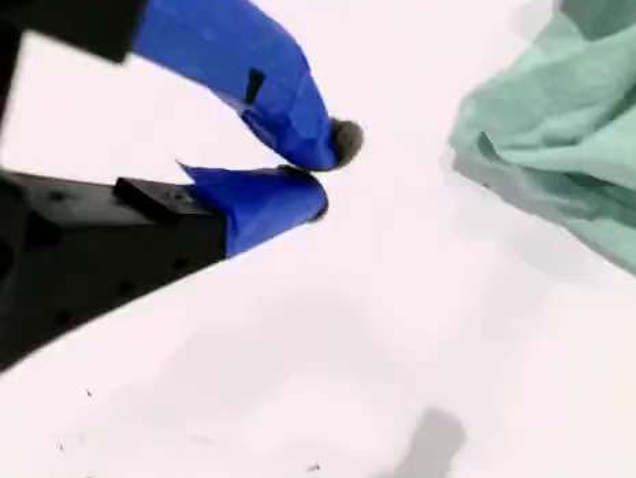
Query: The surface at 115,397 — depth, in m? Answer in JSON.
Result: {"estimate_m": 0.288}
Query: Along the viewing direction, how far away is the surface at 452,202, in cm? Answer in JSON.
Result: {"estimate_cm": 20.7}
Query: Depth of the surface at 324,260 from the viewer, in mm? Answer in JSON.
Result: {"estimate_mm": 237}
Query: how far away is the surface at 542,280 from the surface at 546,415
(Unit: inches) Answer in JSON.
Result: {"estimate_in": 1.7}
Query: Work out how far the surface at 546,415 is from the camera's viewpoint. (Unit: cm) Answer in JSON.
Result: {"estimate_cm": 16.0}
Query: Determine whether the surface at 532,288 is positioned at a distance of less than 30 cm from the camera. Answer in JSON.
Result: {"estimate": true}
